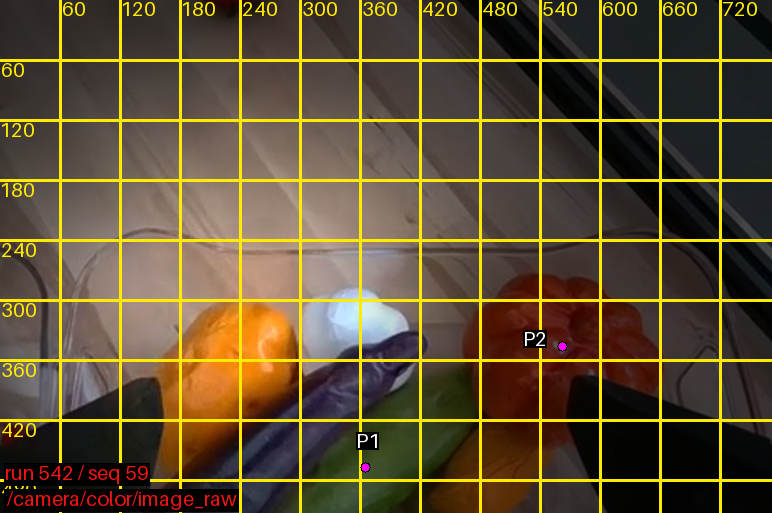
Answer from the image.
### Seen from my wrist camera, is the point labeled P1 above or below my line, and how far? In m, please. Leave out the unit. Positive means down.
0.10

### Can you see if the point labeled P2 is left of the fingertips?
no

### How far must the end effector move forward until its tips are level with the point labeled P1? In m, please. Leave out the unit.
0.12

